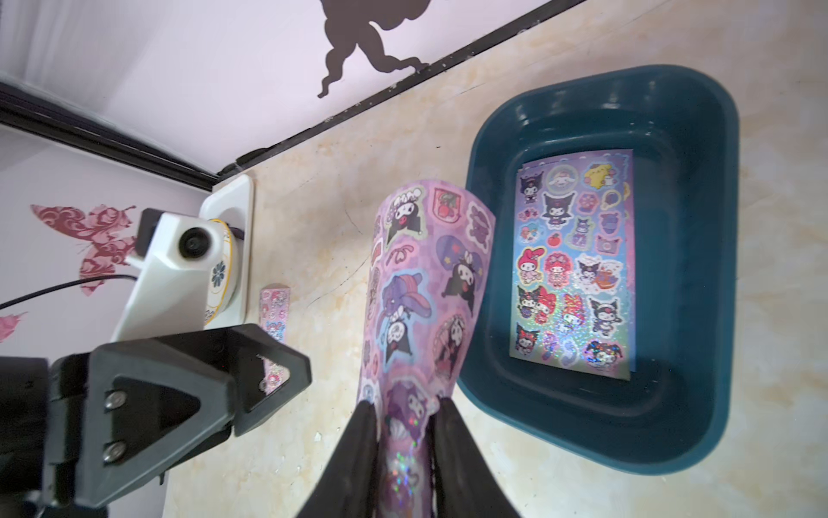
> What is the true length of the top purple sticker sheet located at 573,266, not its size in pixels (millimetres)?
175 mm.
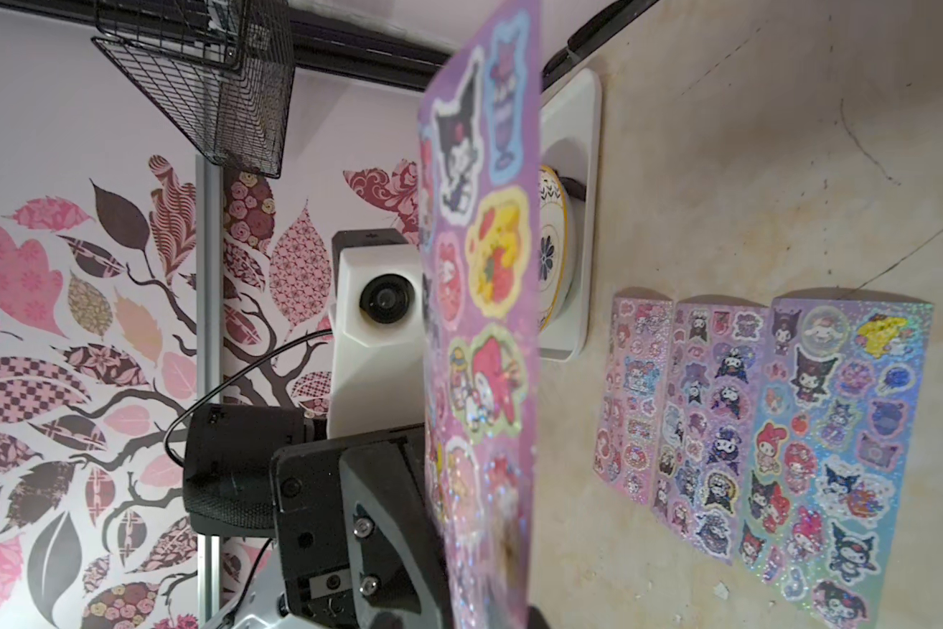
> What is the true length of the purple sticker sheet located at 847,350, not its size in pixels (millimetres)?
168 mm.
